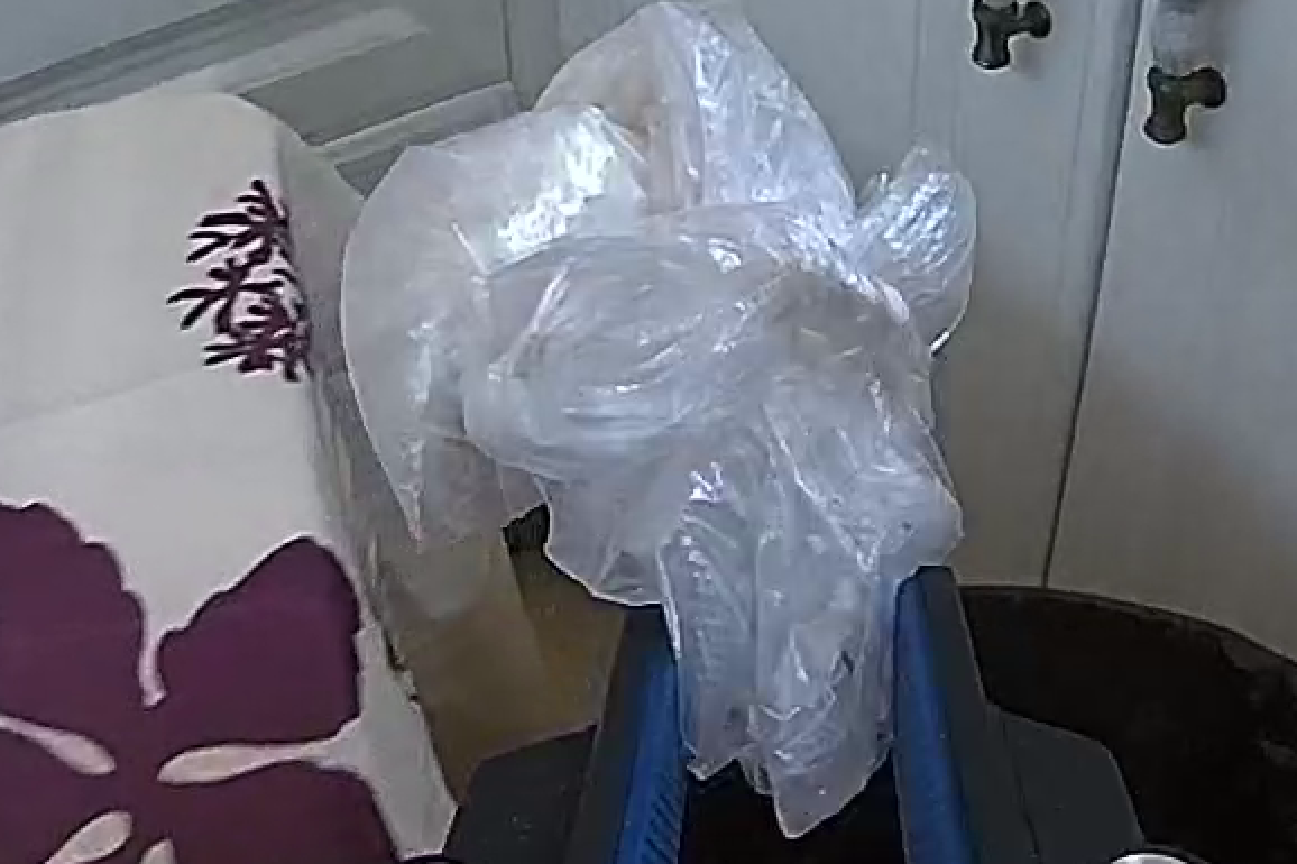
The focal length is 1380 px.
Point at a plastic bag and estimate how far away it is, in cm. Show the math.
Position in the image: (624, 308)
Edge pixels: (442, 144), (934, 560)
Size in pixels = sqrt((934 - 442)**2 + (560 - 144)**2) = 644 px
Actual size ~ 5.8 cm
Depth = focal length * actual size / size in pixels = 1380 * 5.8 / 644 = 12.4 cm
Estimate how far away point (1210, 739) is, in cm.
42.2
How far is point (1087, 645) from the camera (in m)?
0.435
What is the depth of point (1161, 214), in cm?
47.0
